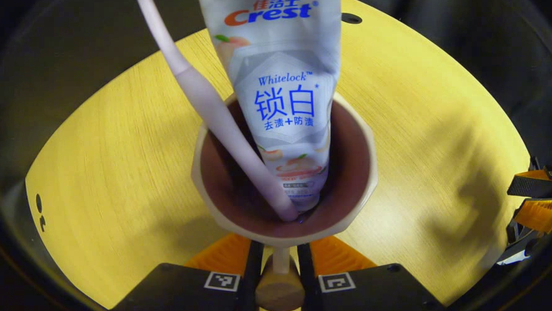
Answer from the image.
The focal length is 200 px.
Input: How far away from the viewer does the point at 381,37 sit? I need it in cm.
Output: The depth at the point at 381,37 is 26.8 cm.
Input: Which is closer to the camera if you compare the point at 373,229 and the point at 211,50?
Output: Comparing the point at 373,229 and the point at 211,50, the smaller distance from the camera belongs to the point at 373,229.
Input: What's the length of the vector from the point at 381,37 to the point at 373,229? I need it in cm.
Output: The point at 381,37 and the point at 373,229 sit about 36.0 cm from each other.
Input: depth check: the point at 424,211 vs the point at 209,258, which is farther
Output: In terms of distance to the camera, between the point at 424,211 and the point at 209,258 the larger belongs to the point at 424,211.
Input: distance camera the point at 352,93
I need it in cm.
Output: Seen from the camera, the point at 352,93 lies at a depth of 22.7 cm.
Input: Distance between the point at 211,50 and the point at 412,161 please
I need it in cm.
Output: As the crow flies, the point at 211,50 to the point at 412,161 is 33.4 cm.
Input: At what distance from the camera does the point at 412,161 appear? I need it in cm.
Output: The point at 412,161 is at a depth of 19.7 cm.
